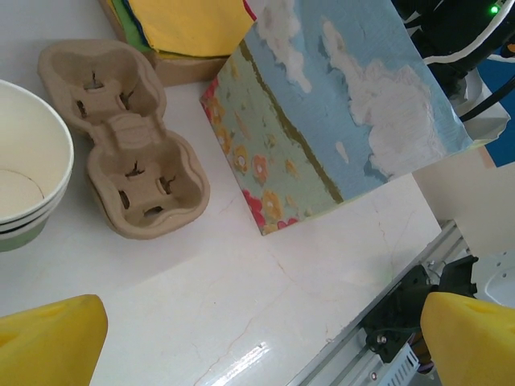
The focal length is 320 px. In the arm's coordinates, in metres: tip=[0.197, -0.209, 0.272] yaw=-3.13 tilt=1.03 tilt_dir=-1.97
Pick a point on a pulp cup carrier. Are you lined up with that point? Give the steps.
Pulp cup carrier: at (129, 153)
Going straight down, the gripper lands at: (110, 334)
Offset right in the picture ≈ -0.021 m (as if seen from straight overhead; perspective puts the point's pixel right of the landing spot)
Offset up in the picture ≈ 0.161 m
Picture right, in the arm's axes = (cos(yaw), sin(yaw)) = (cos(-3.13), sin(-3.13)) = (-1.000, -0.012)
Picture up, in the arm's axes = (-sin(yaw), cos(yaw)) = (0.012, -1.000)
Move = offset right * picture right + offset up * picture up = -0.021 * (-1.000, -0.012) + 0.161 * (0.012, -1.000) = (0.023, -0.161) m
Target = tip + move = (0.197, -0.209) + (0.023, -0.161) = (0.220, -0.370) m
Distance to move = sqrt(0.023^2 + (-0.161)^2) = 0.163 m
Lined up (within 0.02 m)? 0.163 >= 0.02, so no
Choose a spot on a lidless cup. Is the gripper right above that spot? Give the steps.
Lidless cup: at (24, 169)
Going straight down, the gripper lands at: (110, 334)
Offset right in the picture ≈ -0.097 m
Offset up in the picture ≈ 0.119 m
Picture right, in the arm's axes = (cos(yaw), sin(yaw)) = (cos(-3.13), sin(-3.13)) = (-1.000, -0.012)
Picture up, in the arm's axes = (-sin(yaw), cos(yaw)) = (0.012, -1.000)
Move = offset right * picture right + offset up * picture up = -0.097 * (-1.000, -0.012) + 0.119 * (0.012, -1.000) = (0.098, -0.118) m
Target = tip + move = (0.197, -0.209) + (0.098, -0.118) = (0.295, -0.327) m
Distance to move = sqrt(0.098^2 + (-0.118)^2) = 0.153 m
Lined up (within 0.02 m)? 0.153 >= 0.02, so no
